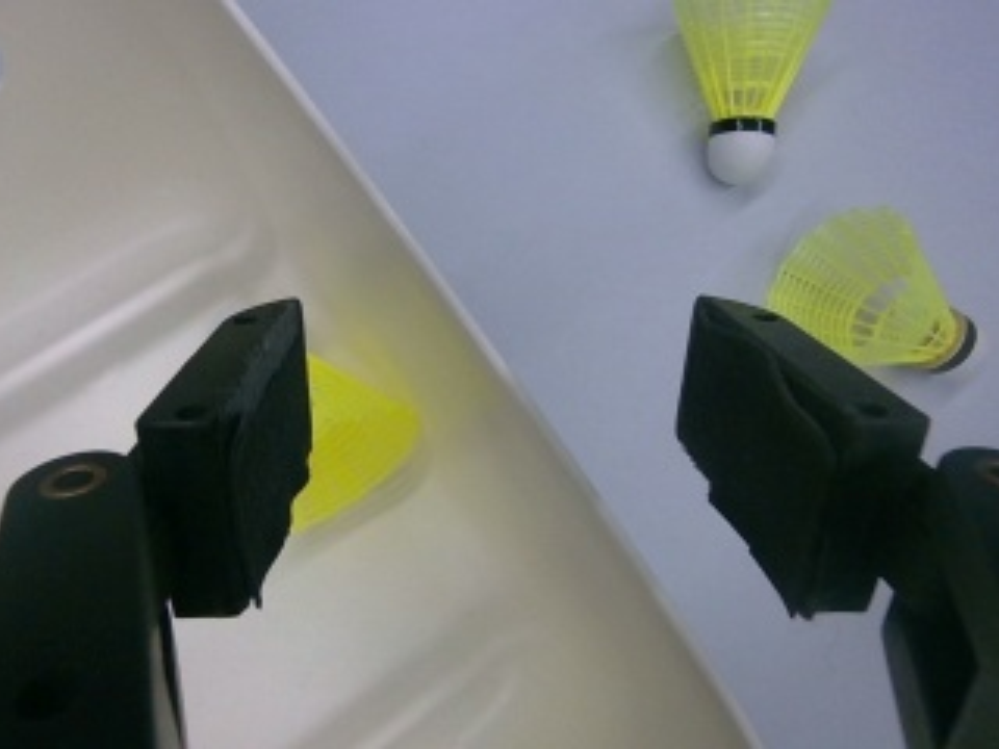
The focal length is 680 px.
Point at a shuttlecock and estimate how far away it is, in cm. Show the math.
Pixel: (856, 288)
Endpoints: (804, 240), (968, 349)
Apparent size = sqrt((968 - 804)^2 + (349 - 240)^2) = 197 px
Physical size: about 7.3 cm
Depth = focal length * physical size / apparent size = 680 * 7.3 / 197 = 25.2 cm
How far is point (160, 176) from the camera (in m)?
0.268
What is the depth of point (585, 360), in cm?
27.6
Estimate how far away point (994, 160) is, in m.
0.313
